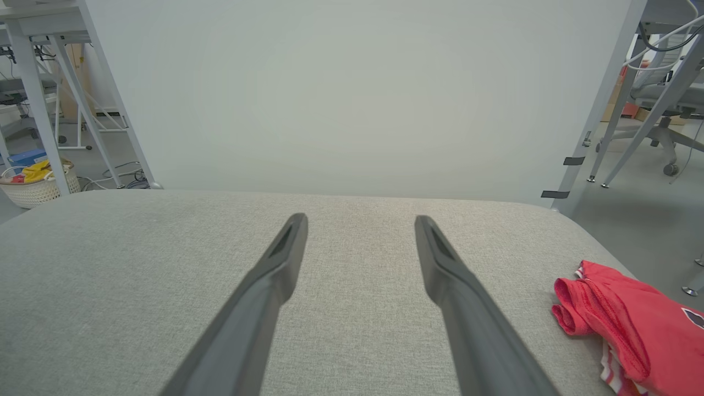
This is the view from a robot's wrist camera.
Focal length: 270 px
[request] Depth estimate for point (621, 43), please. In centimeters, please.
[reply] Estimated at 50.2 cm.
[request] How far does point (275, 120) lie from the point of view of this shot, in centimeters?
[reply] Roughly 68.9 cm.
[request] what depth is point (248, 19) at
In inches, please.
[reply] It's about 22.8 in away.
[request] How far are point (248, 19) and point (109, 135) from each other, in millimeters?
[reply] It's about 2453 mm.
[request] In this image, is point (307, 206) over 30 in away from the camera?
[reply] No
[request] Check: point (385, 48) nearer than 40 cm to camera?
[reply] No
